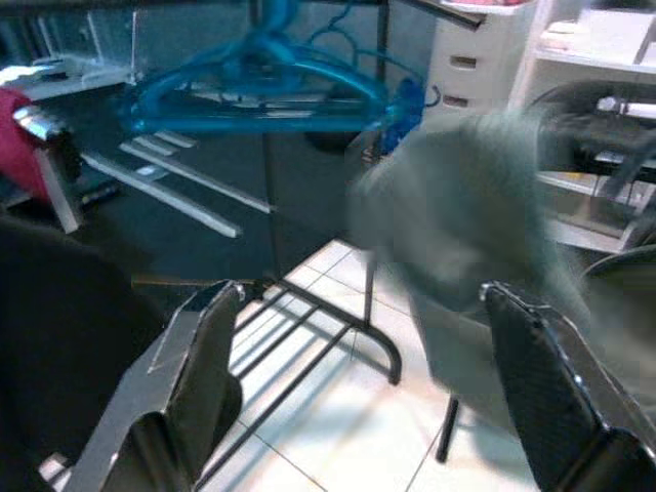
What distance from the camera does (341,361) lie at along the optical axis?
1033mm

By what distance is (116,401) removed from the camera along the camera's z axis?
0.071m

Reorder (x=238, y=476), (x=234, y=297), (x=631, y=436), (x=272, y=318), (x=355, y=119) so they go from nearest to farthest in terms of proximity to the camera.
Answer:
(x=631, y=436), (x=234, y=297), (x=355, y=119), (x=238, y=476), (x=272, y=318)

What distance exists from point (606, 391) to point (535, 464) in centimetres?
2.3

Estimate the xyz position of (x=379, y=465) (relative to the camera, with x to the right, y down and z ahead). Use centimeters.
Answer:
(9.5, 45.0, 82.6)

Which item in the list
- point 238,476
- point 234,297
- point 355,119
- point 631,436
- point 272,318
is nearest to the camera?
point 631,436

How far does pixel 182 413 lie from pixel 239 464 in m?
0.876

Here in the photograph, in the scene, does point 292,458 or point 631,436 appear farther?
point 292,458

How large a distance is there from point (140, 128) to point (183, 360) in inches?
21.76

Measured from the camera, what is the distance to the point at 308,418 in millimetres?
903

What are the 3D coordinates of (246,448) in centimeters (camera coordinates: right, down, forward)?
(-17.6, 42.7, 85.0)

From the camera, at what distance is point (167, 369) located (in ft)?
0.241

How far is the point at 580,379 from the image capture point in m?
0.073

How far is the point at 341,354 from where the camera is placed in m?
1.051

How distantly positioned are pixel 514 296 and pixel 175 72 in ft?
1.764

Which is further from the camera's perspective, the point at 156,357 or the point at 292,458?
the point at 292,458

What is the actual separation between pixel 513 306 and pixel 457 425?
92.3 centimetres

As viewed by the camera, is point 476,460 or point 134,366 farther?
point 476,460

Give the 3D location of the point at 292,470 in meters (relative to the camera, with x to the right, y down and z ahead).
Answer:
(-0.078, 0.454, 0.814)

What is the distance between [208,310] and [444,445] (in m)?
0.884

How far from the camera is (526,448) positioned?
8.7 cm

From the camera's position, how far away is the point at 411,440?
0.871 metres

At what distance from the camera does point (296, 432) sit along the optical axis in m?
0.878
